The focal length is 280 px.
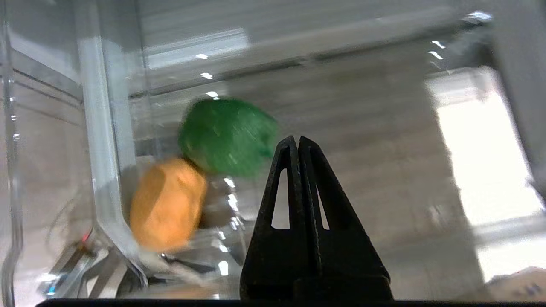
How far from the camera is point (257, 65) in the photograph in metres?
0.337

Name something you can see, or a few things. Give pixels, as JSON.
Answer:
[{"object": "drawer wall", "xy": [103, 170]}]

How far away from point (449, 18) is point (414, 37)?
0.038 metres

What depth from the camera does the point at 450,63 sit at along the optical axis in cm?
32.4

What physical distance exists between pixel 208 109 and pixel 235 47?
0.107 meters

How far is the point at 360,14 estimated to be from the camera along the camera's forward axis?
0.291m

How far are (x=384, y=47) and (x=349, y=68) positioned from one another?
4.7 cm

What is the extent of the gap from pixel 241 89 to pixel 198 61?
0.065 meters

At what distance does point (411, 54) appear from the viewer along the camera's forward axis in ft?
1.087

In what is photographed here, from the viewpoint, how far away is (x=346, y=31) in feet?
0.990

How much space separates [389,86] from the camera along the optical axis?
0.336 m

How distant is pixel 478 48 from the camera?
1.034 ft

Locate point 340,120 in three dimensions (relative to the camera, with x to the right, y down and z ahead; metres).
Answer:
(0.084, -0.042, 0.341)

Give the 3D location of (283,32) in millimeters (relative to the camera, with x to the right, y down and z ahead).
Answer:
(11, -132, 296)

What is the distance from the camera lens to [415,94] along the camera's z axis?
1.085ft
